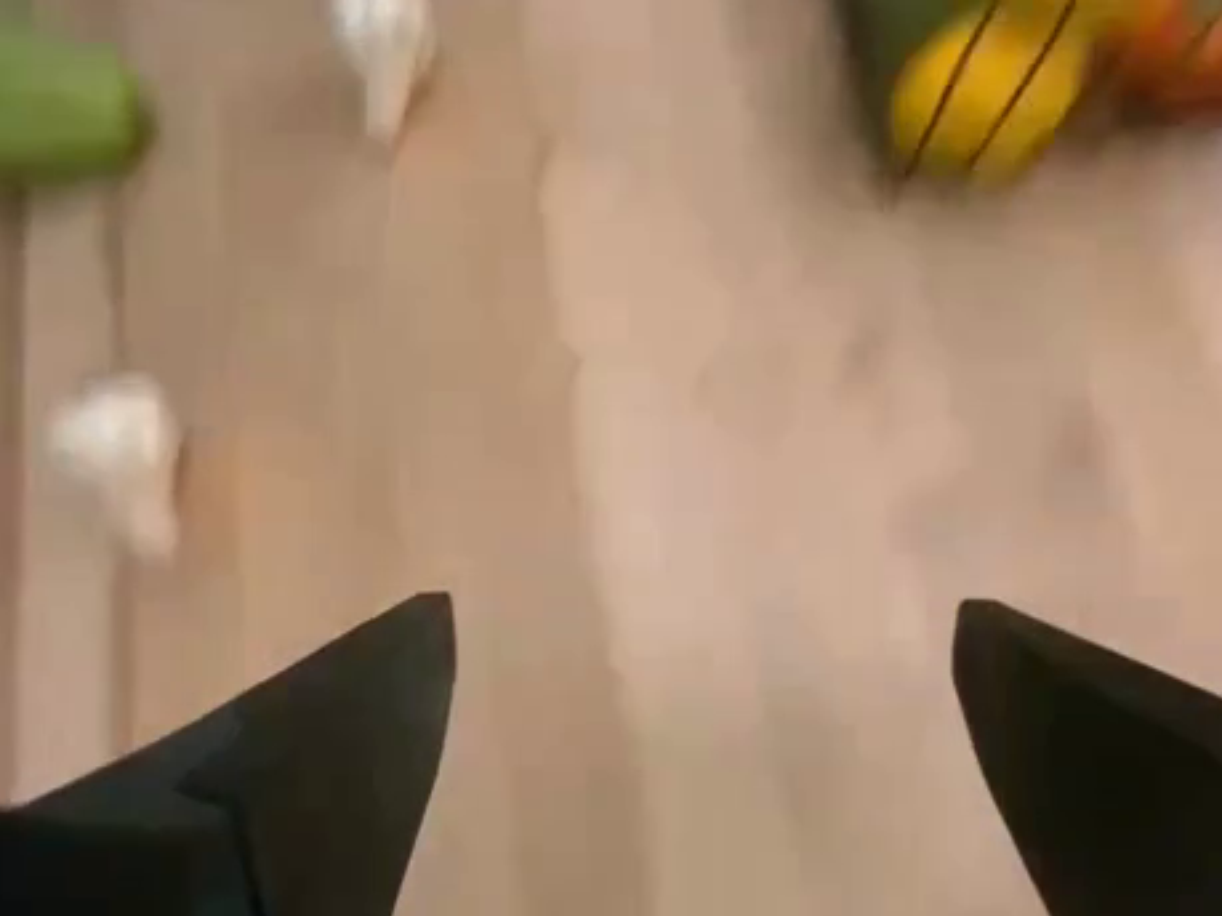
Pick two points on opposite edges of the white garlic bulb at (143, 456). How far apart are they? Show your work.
Actual size ~ 3.8 cm
Endpoints: (98, 496), (177, 428)
Apparent size = sqrt((177 - 98)**2 + (496 - 428)**2) = 104 px
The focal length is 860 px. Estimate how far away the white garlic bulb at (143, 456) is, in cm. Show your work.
Distance = focal length * actual size / apparent size = 860 * 3.8 / 104 = 31.4 cm
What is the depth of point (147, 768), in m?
0.06
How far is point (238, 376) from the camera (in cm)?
35.5
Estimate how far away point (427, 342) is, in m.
0.35
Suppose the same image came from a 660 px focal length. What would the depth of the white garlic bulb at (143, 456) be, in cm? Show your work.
Distance = focal length * actual size / apparent size = 660 * 3.8 / 104 = 24.1 cm
